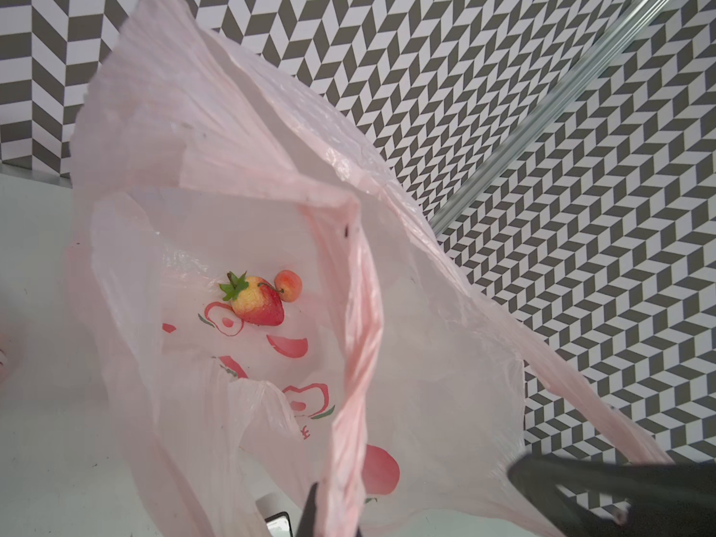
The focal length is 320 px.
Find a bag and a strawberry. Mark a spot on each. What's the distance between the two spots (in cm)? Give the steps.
Bag: at (273, 179), depth ≈ 9.6 cm
Strawberry: at (253, 297), depth ≈ 39.5 cm
Gap in the image plane ≈ 6.5 cm
Depth gap = 39.5 - 9.6 = 29.9 cm
Straight-line distance = √(gap in the image plane² + depth gap²) = √(6.5² + 29.9²) = 30.6 cm
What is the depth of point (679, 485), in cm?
10.6
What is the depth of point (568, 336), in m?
0.614
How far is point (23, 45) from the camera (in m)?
0.284
